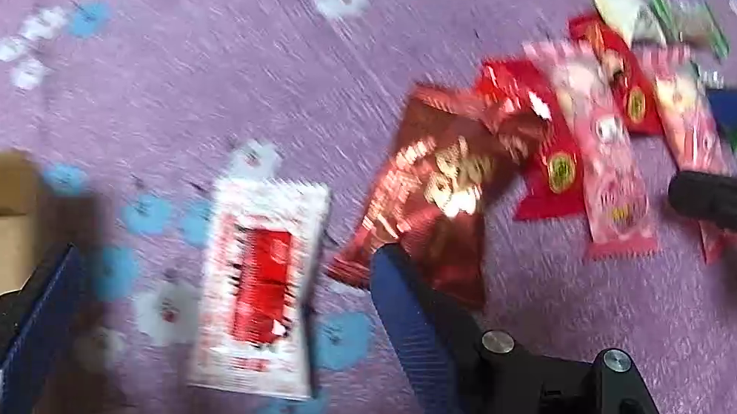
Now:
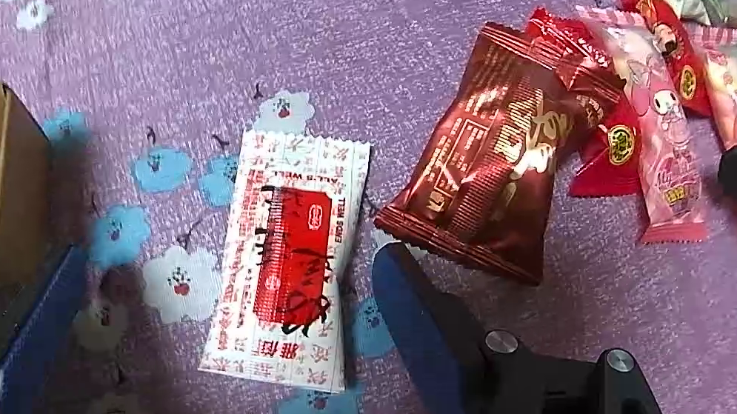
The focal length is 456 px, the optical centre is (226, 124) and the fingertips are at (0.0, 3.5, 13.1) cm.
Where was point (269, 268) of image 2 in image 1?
[242, 296]
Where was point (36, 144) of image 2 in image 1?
[40, 195]
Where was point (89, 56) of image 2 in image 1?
[82, 114]
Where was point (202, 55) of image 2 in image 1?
[182, 112]
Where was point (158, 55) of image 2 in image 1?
[143, 113]
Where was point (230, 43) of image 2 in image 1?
[207, 100]
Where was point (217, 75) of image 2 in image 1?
[195, 130]
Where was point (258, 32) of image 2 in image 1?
[231, 89]
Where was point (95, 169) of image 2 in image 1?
[90, 215]
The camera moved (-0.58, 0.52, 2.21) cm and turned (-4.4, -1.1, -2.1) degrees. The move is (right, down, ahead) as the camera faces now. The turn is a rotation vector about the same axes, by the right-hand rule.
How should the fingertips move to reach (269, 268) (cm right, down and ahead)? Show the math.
Match in image 1: (242, 296)
Lens distortion: too large to triangulate
Depth ≈ 11.5 cm
Right of the camera ≈ 1.1 cm
Down from the camera ≈ 3.8 cm
Offset = (right, down, depth) - fingertips = (1.1, 3.8, 11.5) - (0.0, 3.5, 13.1) = (1.1, 0.3, -1.6) cm
If I closed now, would that point be between the fingertips? yes
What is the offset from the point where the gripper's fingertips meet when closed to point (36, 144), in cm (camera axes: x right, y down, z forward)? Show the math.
Match in image 1: (40, 195)
Lens distortion: too large to triangulate
Depth ≈ 14.3 cm
Right of the camera ≈ -6.4 cm
Down from the camera ≈ 0.6 cm
Offset = (right, down, depth) - fingertips = (-6.4, 0.6, 14.3) - (0.0, 3.5, 13.1) = (-6.4, -2.9, 1.2) cm
If I closed now, would that point be between the fingertips? no
